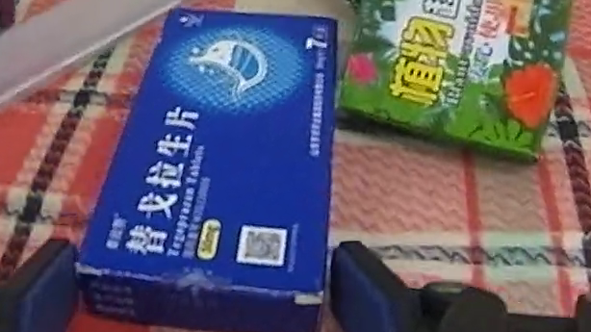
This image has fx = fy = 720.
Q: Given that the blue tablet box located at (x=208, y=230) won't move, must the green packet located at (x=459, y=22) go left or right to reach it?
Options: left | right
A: left
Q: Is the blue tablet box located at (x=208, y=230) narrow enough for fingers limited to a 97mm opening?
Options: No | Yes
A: Yes
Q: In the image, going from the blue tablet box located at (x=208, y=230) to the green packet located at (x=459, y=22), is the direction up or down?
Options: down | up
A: up
